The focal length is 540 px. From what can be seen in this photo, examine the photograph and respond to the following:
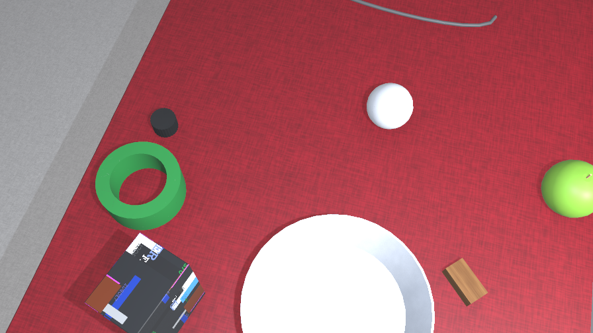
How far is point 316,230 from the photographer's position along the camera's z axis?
727 mm

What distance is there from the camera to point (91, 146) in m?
1.52

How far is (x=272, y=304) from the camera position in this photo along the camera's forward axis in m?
0.71

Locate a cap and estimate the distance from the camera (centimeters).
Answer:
(164, 122), 79.2 centimeters

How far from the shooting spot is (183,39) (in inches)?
34.91

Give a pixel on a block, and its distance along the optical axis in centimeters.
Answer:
(464,282), 71.2 centimeters

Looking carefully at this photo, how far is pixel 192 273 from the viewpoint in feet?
2.00

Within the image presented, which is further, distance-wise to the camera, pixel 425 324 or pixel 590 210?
pixel 590 210

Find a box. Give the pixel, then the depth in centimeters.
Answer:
(147, 290), 56.5 centimeters

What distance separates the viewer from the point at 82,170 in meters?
1.49

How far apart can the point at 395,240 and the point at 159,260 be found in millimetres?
304

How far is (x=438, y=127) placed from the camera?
83.1 cm

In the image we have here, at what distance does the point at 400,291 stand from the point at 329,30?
1.453 feet

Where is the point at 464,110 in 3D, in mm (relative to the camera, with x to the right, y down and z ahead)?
(263, -87, 846)

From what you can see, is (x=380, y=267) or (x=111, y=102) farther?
(x=111, y=102)

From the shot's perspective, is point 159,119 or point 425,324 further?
point 159,119

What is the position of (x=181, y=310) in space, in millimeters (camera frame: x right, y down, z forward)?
(-138, 174, 652)

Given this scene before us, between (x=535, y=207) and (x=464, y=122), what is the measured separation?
0.16 meters

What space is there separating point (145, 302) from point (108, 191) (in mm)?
213

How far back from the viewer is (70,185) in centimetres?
146.4
